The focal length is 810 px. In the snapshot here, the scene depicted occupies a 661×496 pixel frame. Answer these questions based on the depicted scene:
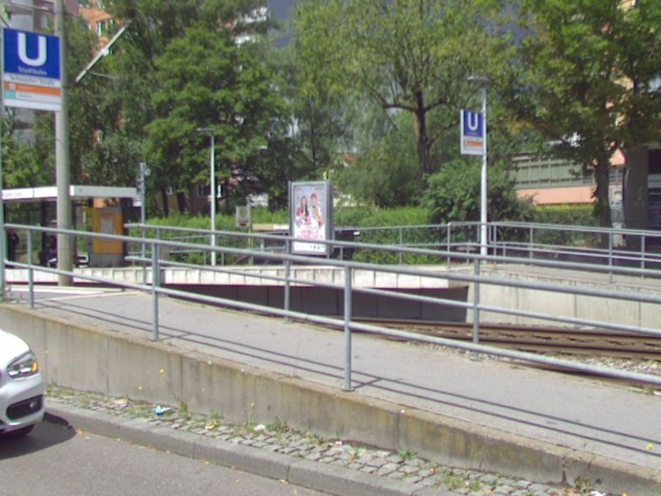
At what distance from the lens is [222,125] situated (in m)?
52.8

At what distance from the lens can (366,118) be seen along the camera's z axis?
1987 inches

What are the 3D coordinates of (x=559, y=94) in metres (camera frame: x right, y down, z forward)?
(6.35, -4.13, 22.34)

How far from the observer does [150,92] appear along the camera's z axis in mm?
53312

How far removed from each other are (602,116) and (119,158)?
34231 millimetres

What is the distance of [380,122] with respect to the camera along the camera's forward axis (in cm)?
4613

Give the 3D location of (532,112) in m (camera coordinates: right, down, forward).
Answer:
(6.19, -4.05, 24.82)

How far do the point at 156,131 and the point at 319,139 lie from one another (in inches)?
755

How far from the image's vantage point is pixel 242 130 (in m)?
49.9

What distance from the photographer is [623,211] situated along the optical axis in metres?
30.3

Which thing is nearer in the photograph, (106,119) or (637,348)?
(637,348)

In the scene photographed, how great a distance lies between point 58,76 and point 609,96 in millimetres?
16302

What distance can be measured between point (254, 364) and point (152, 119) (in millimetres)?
54654

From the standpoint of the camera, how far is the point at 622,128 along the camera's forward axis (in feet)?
76.2

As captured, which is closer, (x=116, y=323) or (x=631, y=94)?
(x=116, y=323)

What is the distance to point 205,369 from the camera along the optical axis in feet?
22.1

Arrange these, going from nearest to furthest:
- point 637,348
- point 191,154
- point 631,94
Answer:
point 637,348
point 631,94
point 191,154

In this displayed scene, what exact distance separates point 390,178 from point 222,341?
40.0 meters

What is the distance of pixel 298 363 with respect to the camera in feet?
21.9

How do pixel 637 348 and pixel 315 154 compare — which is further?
pixel 315 154

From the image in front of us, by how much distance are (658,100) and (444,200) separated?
7.91m

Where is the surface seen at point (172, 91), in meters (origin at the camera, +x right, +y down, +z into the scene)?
(-10.73, -10.37, 55.36)

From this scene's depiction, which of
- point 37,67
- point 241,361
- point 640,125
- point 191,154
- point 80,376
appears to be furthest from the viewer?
point 191,154
